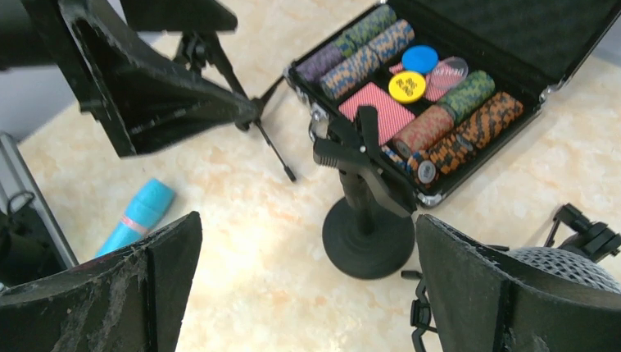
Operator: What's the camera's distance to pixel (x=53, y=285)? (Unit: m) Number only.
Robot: 0.079
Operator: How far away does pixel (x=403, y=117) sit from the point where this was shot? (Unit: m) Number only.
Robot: 0.469
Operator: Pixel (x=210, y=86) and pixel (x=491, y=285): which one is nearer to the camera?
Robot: pixel (x=491, y=285)
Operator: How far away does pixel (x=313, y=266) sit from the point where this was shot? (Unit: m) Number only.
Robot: 0.429
